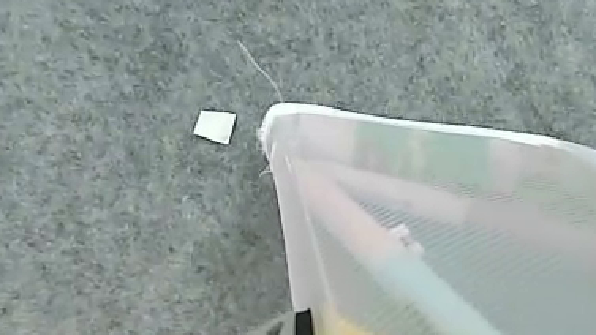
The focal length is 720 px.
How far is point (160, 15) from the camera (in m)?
0.283
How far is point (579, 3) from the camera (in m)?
0.316
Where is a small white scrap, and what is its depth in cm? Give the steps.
Pixel: (215, 128)
Opposite edges: (196, 121), (235, 130)
Apparent size = sqrt((235 - 196)^2 + (130 - 121)^2) = 40 px
Actual size ≈ 1.5 cm
Depth = focal length * actual size / apparent size = 720 * 1.5 / 40 = 27.0 cm
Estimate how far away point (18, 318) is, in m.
0.268
